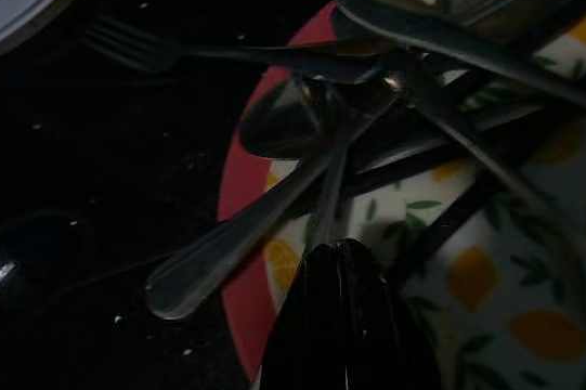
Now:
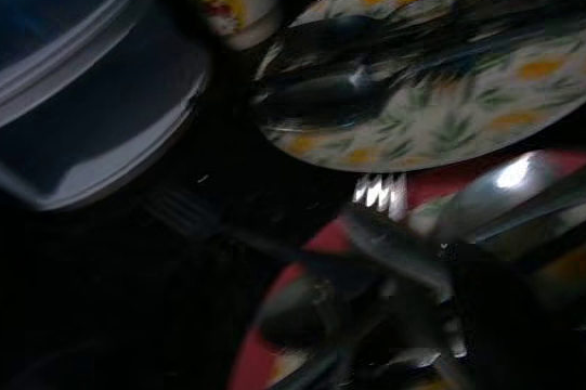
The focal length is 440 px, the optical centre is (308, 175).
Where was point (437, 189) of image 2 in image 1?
out of view
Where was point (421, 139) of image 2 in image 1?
out of view
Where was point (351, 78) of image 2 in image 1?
out of view
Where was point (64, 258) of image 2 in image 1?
out of view
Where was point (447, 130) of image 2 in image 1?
out of view
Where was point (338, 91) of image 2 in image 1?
out of view
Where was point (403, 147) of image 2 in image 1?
out of view
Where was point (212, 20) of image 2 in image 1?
out of view
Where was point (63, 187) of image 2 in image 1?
out of view
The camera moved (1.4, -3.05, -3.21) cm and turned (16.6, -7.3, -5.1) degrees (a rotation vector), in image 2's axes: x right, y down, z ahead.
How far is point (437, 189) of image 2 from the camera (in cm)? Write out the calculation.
Same point in image 1: out of view, so can't triangulate
Depth by eye ≈ 20.9 cm
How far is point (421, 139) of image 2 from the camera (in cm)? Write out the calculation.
Same point in image 1: out of view, so can't triangulate
Depth by eye ≈ 19.6 cm
